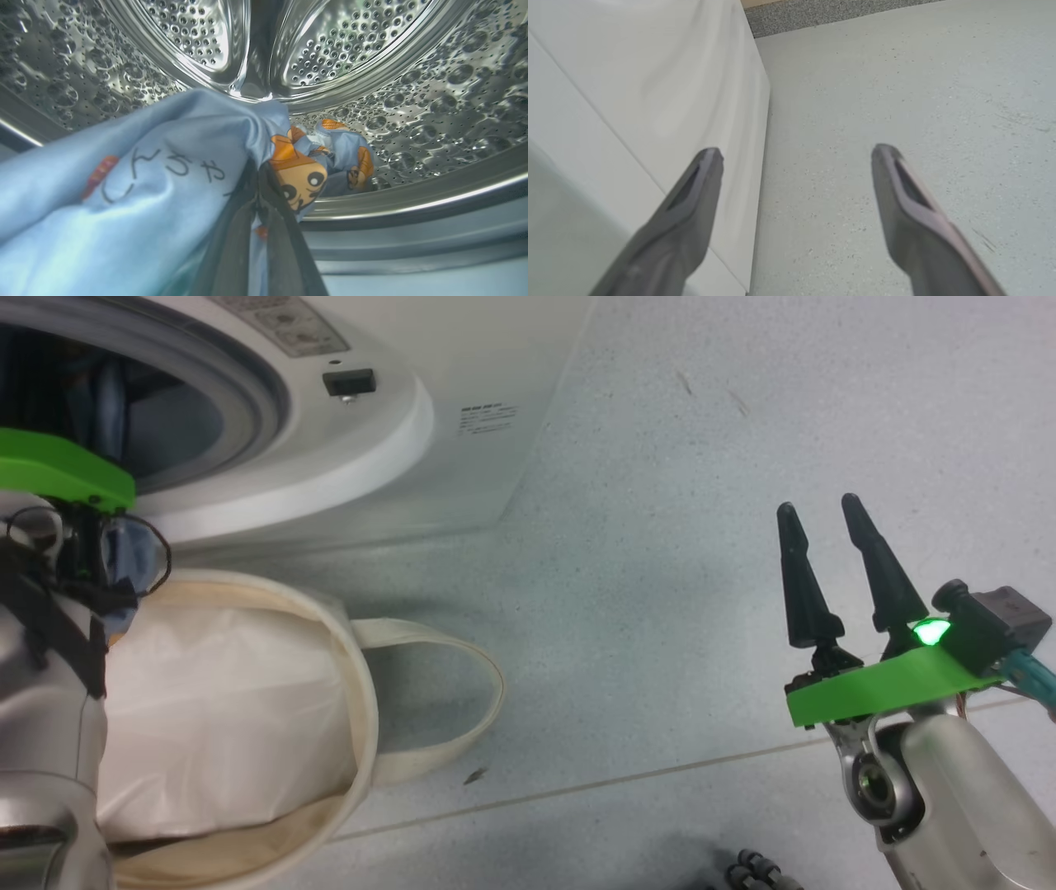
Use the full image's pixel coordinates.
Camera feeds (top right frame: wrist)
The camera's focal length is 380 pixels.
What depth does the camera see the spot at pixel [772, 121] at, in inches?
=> It's 29.1 in away.
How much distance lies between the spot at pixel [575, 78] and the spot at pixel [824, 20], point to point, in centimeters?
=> The distance is about 74.7 cm.
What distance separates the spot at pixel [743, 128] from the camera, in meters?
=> Around 0.569 m.
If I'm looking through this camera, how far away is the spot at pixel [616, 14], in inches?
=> It's roughly 11.4 in from the lens.
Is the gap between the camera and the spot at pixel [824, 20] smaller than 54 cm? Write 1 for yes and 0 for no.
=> 0
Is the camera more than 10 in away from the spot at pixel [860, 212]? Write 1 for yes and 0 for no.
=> 1
